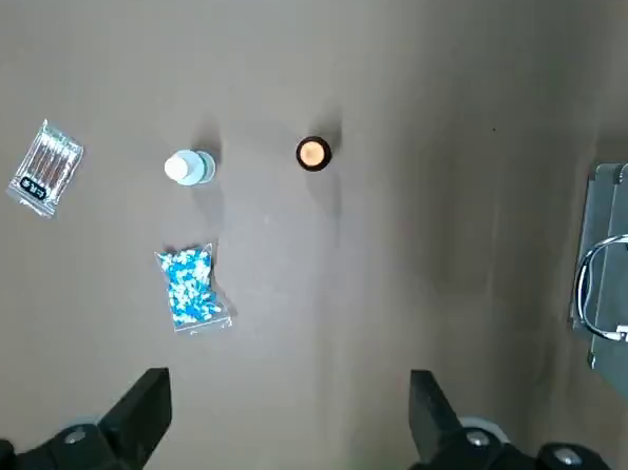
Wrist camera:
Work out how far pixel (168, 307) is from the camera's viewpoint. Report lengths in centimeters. 64.1 centimeters
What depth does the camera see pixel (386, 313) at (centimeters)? 62.8 centimeters
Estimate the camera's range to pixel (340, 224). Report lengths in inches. 23.9 inches
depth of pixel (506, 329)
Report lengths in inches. 24.6 inches
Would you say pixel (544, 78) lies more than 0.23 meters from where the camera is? Yes
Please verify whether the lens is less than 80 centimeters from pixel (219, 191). Yes
